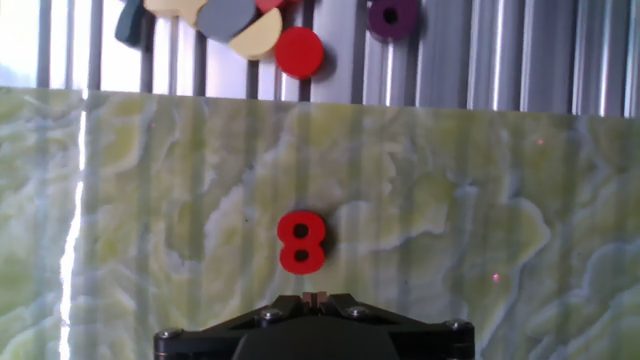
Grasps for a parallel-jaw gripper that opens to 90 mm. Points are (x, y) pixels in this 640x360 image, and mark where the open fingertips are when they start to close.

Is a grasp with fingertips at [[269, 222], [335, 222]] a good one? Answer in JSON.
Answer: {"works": true}

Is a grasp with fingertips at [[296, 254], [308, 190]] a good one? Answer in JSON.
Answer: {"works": false, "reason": "finger_hits_object"}

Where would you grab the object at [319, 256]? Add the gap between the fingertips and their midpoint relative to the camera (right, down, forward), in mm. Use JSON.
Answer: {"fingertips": [[265, 241], [339, 241]], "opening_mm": 54, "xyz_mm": [-15, 47, 326]}

